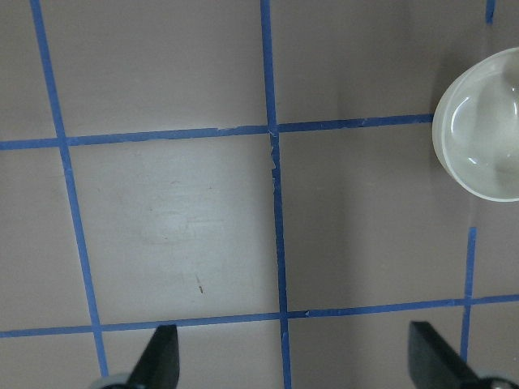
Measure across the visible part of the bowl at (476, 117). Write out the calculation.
Physical size ≈ 12.7 cm
Edge pixels: (475, 65), (475, 194)
Size in pixels = 194 - 65 = 129 px
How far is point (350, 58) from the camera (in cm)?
41.5
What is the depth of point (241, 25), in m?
0.402
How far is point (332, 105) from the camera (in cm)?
42.6
